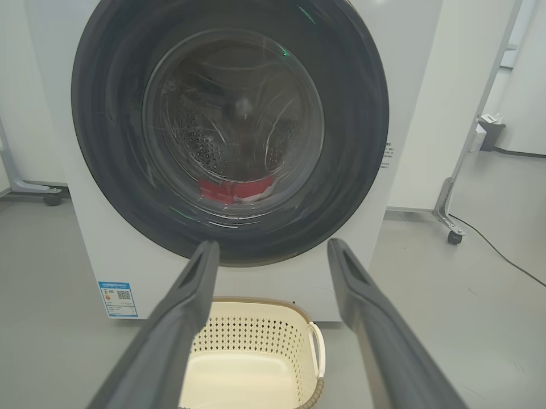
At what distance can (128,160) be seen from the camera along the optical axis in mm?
406

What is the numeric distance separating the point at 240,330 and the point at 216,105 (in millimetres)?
408

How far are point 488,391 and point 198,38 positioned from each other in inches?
31.93

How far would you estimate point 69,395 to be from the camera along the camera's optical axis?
45.7cm

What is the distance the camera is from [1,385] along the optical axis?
0.451m

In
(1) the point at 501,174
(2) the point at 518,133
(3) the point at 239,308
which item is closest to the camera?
(3) the point at 239,308

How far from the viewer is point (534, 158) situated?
231.8cm

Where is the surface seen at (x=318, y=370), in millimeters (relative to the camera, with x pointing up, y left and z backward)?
(-261, -71, -441)

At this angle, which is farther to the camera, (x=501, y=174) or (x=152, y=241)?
(x=501, y=174)

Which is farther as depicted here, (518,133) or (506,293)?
(518,133)

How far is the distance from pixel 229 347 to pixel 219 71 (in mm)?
493

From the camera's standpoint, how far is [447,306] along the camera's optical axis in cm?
74.2

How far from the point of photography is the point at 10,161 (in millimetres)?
890

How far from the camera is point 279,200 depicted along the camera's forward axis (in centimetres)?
48.8

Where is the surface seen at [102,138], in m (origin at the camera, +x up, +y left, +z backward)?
(0.092, 0.237, -0.380)

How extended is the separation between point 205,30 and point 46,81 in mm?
229

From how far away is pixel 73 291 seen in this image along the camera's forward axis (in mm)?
652

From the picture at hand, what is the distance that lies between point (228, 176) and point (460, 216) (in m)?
1.159

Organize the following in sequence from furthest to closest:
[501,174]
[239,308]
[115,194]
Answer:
1. [501,174]
2. [239,308]
3. [115,194]

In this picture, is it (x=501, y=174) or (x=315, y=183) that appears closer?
(x=315, y=183)

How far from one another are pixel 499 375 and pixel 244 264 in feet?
1.930

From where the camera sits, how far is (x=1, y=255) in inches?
28.53

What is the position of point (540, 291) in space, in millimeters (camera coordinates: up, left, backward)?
(-263, -803, -820)
